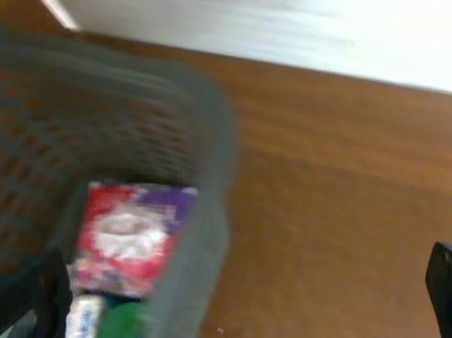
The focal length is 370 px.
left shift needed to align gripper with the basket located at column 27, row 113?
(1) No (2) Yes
(2)
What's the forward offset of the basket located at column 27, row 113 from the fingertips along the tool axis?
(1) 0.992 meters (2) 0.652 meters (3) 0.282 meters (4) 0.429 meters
(3)
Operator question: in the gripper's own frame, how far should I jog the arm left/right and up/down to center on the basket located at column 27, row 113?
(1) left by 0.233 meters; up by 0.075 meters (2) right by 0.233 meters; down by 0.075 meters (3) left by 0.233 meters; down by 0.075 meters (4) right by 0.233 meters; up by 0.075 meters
(3)
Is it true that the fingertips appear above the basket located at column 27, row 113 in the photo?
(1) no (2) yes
(1)
